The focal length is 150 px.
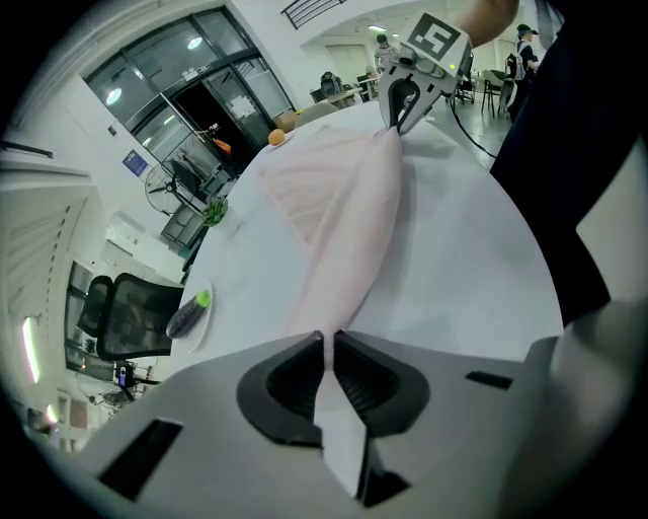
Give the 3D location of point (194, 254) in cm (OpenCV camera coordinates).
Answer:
(-73.5, -2.3, 71.3)

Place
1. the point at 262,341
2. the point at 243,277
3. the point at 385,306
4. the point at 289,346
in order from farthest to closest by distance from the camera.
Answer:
1. the point at 243,277
2. the point at 262,341
3. the point at 385,306
4. the point at 289,346

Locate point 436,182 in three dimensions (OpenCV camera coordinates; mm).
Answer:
(155, -105, 170)

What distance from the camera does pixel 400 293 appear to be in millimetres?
133

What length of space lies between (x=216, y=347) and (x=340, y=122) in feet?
2.33

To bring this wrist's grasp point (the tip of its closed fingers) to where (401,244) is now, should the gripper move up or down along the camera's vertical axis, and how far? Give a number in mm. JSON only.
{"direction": "up", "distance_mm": 69}

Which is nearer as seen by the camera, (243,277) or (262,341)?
(262,341)

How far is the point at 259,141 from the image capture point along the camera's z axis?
9.631 feet

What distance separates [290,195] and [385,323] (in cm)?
28.2

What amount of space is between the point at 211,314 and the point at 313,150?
45.9cm

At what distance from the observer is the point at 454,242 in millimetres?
130

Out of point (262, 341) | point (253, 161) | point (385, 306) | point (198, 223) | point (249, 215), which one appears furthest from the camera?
point (198, 223)

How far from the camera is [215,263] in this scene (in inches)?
11.87

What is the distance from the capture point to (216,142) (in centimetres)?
212.7

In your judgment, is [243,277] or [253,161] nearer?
[243,277]

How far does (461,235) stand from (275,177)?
41.5 centimetres

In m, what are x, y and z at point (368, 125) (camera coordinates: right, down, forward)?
(0.124, -0.384, 0.345)

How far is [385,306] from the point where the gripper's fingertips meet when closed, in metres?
0.06

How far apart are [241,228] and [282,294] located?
220 mm

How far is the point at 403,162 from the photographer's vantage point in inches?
8.42

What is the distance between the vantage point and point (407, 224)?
0.531 feet

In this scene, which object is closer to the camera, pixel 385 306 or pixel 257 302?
pixel 385 306

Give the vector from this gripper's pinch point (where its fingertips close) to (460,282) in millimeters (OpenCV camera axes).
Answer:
(117, -32, 3)

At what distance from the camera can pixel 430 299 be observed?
119 mm

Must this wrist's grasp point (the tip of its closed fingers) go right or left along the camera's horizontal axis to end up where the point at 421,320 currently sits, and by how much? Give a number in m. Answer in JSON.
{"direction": "right", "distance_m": 0.076}

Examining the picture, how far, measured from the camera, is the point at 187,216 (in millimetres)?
2245

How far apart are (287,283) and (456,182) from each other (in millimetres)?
268
